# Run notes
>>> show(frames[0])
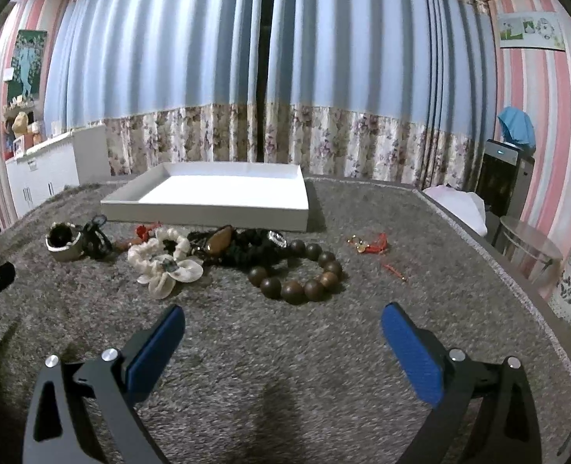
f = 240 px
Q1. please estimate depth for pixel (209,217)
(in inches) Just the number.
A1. 12.4

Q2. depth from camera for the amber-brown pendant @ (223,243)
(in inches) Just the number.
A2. 9.6

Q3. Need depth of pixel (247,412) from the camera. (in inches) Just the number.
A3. 4.6

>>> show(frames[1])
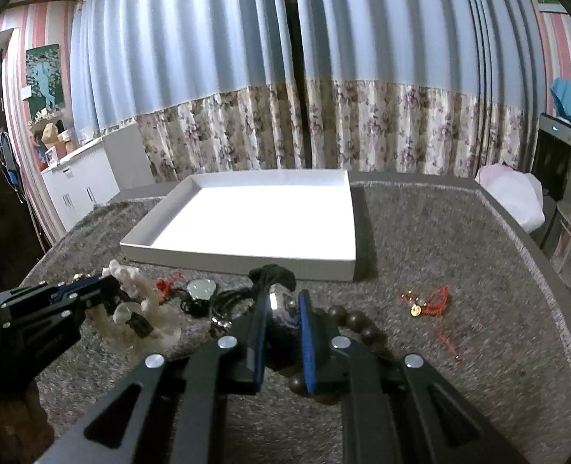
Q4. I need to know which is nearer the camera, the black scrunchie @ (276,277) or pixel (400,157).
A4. black scrunchie @ (276,277)

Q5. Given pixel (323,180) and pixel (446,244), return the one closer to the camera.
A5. pixel (446,244)

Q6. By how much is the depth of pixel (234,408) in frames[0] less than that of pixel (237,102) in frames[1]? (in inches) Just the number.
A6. 49.9

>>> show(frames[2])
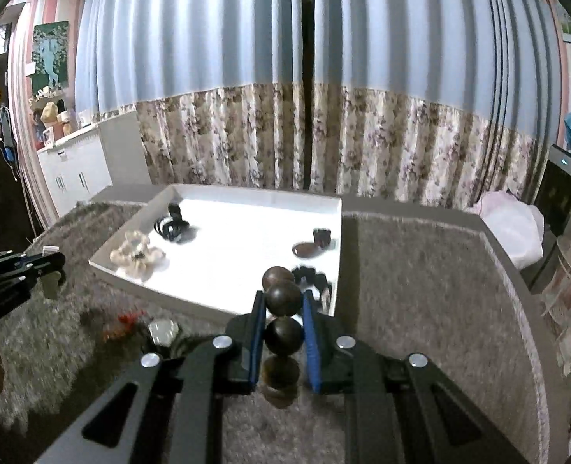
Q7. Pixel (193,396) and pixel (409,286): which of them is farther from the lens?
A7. pixel (409,286)

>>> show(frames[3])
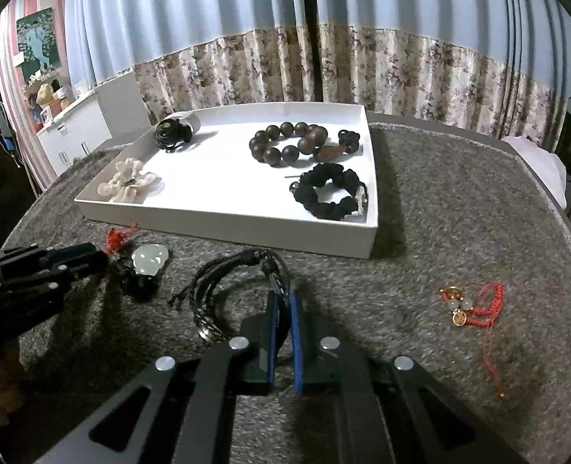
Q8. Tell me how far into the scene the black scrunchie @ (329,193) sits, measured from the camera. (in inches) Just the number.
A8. 8.4

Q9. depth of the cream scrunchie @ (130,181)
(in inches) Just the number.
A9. 9.5

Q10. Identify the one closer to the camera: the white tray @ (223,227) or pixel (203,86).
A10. white tray @ (223,227)

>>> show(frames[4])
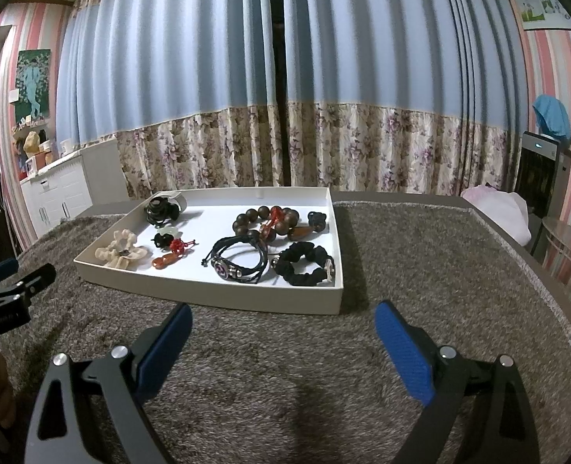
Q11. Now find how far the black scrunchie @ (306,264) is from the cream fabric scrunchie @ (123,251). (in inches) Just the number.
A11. 9.4

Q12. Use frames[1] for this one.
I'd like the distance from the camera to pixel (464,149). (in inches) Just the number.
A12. 49.1

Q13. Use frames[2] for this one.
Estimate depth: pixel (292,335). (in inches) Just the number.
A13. 4.0

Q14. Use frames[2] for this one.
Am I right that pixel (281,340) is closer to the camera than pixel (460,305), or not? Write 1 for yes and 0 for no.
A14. 1

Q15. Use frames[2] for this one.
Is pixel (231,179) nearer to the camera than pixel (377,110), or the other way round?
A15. pixel (377,110)

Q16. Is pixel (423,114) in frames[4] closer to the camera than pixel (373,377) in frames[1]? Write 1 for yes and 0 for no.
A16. 0

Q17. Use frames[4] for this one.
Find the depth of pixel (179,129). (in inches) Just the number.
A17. 55.3

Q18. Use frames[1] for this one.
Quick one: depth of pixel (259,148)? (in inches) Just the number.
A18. 59.1

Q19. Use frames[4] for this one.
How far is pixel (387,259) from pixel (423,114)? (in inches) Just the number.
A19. 57.5

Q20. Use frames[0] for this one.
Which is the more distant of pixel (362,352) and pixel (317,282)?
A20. pixel (317,282)

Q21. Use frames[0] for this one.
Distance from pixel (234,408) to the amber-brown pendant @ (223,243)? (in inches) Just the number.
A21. 6.4

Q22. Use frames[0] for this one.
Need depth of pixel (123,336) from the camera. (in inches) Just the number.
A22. 5.9

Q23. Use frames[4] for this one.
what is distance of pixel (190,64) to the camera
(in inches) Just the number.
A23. 46.0

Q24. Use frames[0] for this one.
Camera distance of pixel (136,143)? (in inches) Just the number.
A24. 57.3

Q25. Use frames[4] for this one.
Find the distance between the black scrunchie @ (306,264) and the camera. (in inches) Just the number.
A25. 10.5

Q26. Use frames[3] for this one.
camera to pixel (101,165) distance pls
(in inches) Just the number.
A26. 13.9

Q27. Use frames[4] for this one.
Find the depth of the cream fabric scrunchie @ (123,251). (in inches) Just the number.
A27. 10.5

